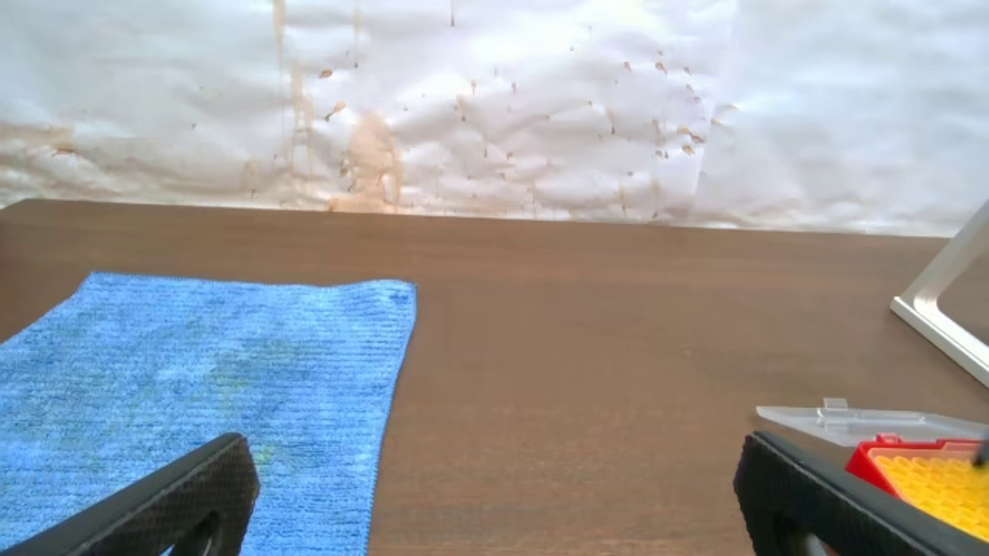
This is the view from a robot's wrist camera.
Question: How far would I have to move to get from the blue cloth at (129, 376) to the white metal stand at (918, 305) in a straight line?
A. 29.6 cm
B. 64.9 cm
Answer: B.

